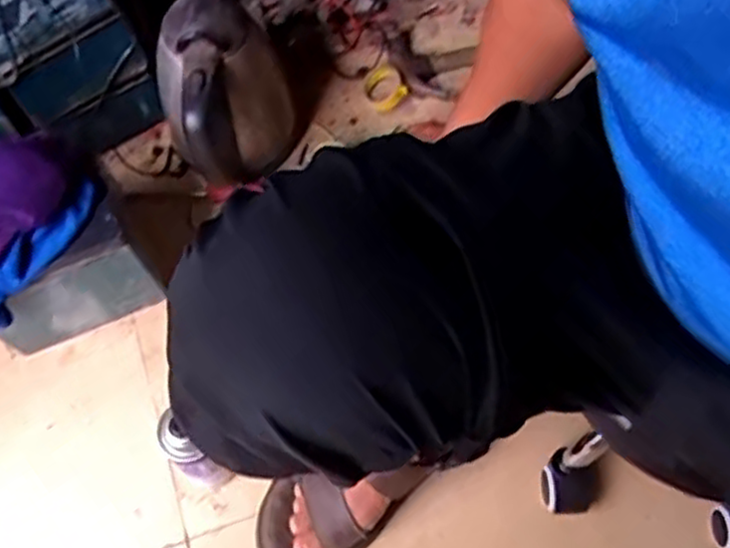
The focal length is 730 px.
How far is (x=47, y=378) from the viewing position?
0.853 metres

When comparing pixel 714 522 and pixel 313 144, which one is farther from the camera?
pixel 313 144

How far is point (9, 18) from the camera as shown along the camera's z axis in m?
0.746

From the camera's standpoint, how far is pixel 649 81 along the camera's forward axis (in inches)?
11.72

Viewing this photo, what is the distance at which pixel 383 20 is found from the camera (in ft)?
3.453

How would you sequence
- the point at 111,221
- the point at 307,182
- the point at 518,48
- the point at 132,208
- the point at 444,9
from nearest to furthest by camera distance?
the point at 307,182, the point at 518,48, the point at 111,221, the point at 132,208, the point at 444,9

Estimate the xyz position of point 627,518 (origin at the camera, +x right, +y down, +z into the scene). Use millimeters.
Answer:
(277, 258, 768)

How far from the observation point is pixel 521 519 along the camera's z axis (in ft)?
2.532

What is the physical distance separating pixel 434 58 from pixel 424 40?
4.0cm

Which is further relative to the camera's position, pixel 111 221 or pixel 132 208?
pixel 132 208

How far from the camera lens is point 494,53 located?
1.987ft

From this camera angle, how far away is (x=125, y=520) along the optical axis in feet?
2.541

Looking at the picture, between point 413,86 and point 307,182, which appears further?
point 413,86

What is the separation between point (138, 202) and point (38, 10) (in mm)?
268

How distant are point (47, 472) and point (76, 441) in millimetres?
43

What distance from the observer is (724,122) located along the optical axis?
0.915ft

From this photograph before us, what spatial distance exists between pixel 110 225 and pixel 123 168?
262 millimetres

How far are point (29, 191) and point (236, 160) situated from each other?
0.252 meters

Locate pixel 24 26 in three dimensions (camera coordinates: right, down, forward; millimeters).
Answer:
(-358, -260, 764)

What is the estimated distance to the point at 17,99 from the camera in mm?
804

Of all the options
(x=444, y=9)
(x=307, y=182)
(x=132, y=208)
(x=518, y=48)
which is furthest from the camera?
(x=444, y=9)

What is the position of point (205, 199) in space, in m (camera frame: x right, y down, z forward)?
(-0.201, -0.094, 0.920)

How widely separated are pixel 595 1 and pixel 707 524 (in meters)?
0.642
